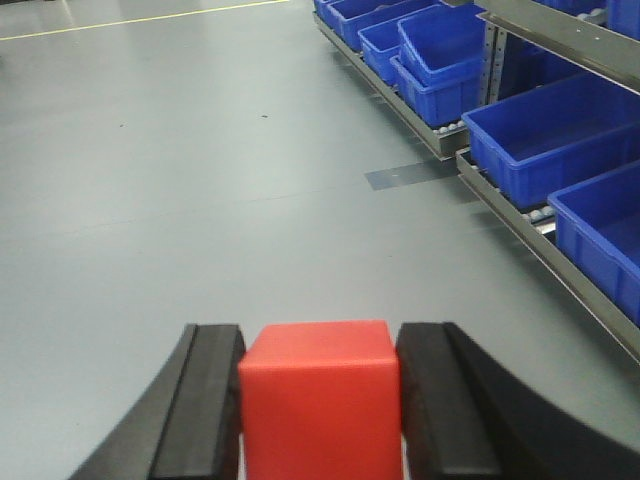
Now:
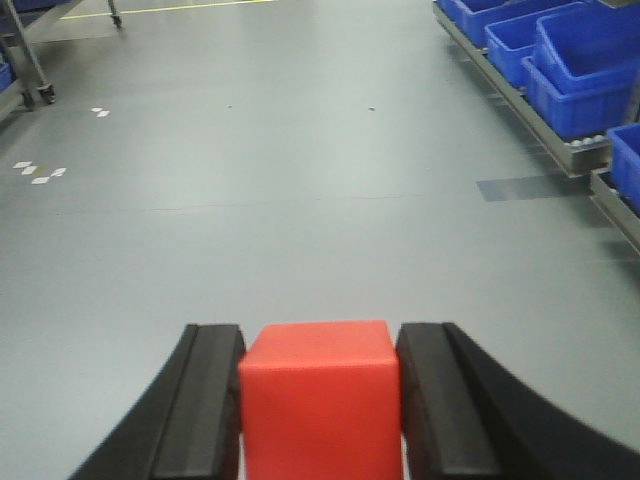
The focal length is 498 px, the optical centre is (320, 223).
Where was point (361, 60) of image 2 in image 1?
[251, 71]
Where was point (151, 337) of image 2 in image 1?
[64, 354]
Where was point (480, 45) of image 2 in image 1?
[357, 49]
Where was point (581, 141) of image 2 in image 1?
[447, 127]
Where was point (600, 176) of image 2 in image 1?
[462, 155]
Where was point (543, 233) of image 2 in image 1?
[425, 210]
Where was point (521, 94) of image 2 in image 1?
[394, 91]
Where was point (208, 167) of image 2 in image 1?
[106, 184]
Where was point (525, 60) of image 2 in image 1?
[393, 59]
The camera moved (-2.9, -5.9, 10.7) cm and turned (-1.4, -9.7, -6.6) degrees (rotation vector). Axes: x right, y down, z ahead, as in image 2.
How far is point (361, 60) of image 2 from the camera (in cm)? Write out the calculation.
Match in image 1: (251, 71)
Lens distortion: small
Corrected for the turn = (251, 71) rotated by (1.4, 9.7, 6.6) degrees = (354, 56)
Disparity in x = 354 - 361 = -7 px, too small to triangulate
Depth by eye ≈ 285.9 cm
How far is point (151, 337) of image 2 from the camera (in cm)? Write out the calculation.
Match in image 1: (64, 354)
Lens distortion: small
Corrected for the turn = (64, 354) rotated by (1.4, 9.7, 6.6) degrees = (152, 309)
Disparity in y = 309 - 337 = -28 px
Pixels from centre = 309 - 223 = 86 px
Depth = (focal length * move down - pixels from centre * move ahead) / disparity = (498 * (-5.9) - 86 * 10.7) / (-28) = (-2938.2 - 920.2) / (-28) = -3858.4 / (-28) = 137.8 cm
